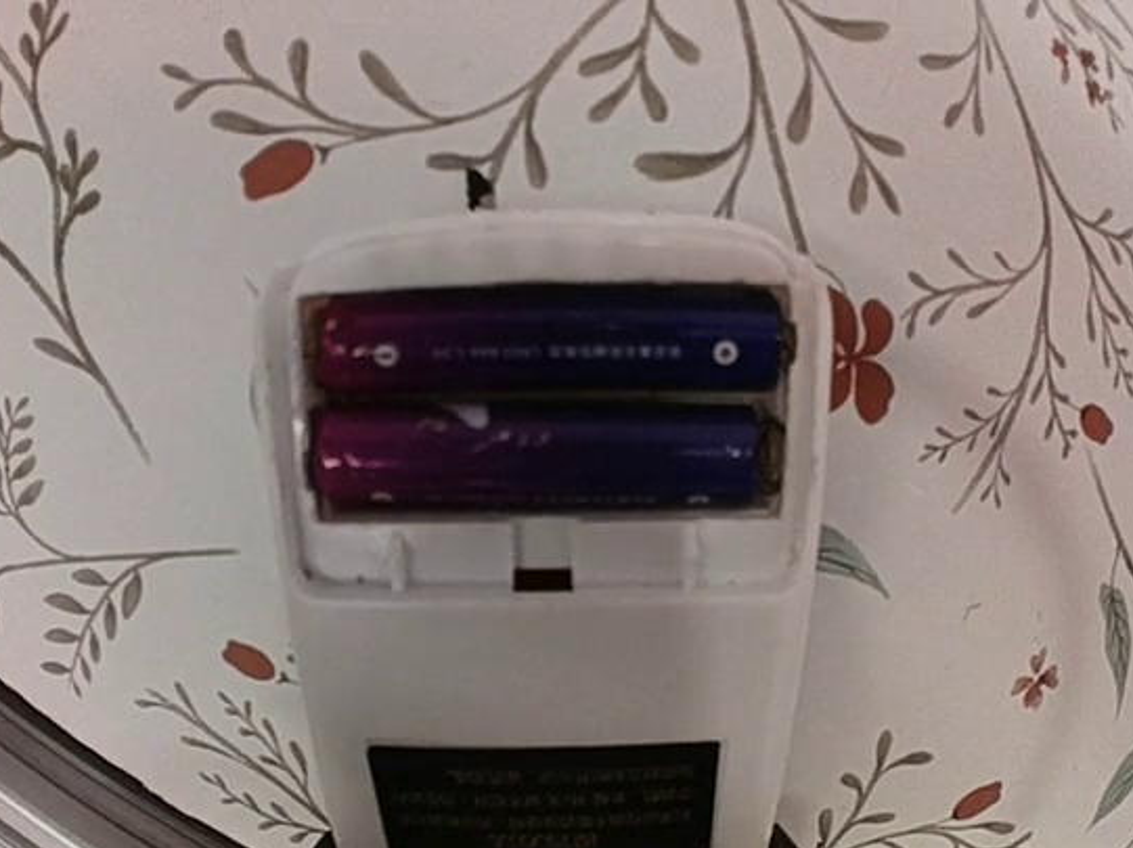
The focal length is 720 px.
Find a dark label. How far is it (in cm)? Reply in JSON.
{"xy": [558, 805], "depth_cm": 7.3}
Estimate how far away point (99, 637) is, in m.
0.099
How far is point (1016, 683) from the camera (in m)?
0.101
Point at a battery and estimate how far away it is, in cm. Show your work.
Position in the image: (497, 340)
Edges: (313, 341), (786, 336)
Size in the image = √((786 - 313)² + (341 - 336)²) = 473 px
Actual size ≈ 4.4 cm
Distance from the camera = focal length · actual size / size in the image = 720 · 4.4 / 473 = 6.7 cm
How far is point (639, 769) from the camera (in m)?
0.071
